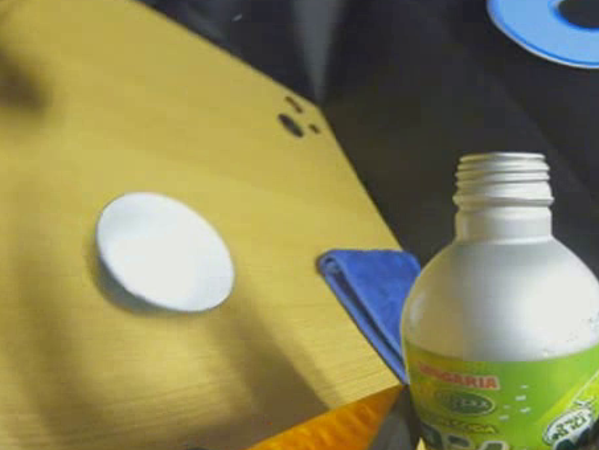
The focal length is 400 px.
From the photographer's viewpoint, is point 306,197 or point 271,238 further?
point 306,197

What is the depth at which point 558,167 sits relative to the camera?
373 mm

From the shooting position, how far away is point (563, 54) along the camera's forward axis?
361mm

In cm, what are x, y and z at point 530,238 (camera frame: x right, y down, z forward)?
(6.3, 0.4, 9.6)

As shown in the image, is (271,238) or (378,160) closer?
(271,238)

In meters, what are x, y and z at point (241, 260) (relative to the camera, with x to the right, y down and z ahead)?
(-0.049, 0.029, 0.315)

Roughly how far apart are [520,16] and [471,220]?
0.47 m

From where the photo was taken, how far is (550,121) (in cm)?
37.8

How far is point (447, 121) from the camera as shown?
482 mm

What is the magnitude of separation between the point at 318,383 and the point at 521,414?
20.0 centimetres

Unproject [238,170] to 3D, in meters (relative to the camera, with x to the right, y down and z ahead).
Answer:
(-0.068, -0.061, 0.401)

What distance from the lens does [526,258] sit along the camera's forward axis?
0.303 ft

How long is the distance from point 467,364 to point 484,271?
0.03m

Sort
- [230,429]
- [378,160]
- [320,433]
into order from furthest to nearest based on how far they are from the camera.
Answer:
[378,160]
[230,429]
[320,433]

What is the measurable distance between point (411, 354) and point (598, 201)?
0.37 m

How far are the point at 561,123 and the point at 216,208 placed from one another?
0.38 m

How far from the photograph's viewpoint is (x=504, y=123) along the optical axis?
1.384 ft

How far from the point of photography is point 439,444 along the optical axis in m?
0.11

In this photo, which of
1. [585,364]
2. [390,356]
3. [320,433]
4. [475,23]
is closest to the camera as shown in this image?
[585,364]

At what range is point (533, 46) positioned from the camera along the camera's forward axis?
38.6 cm

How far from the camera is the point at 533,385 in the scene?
82 millimetres

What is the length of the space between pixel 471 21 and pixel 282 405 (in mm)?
547

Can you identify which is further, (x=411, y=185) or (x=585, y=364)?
(x=411, y=185)
